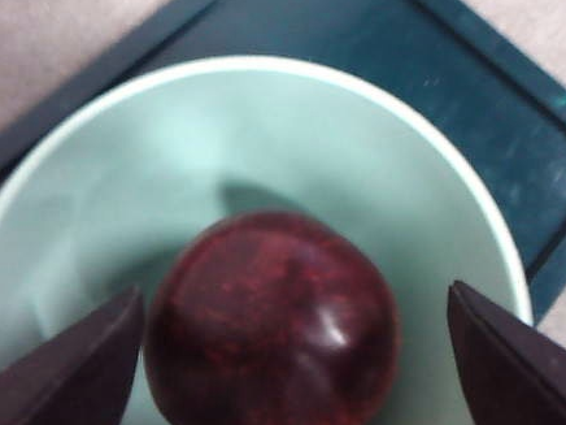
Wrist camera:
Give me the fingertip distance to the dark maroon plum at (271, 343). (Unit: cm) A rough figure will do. The gap is 1 cm.
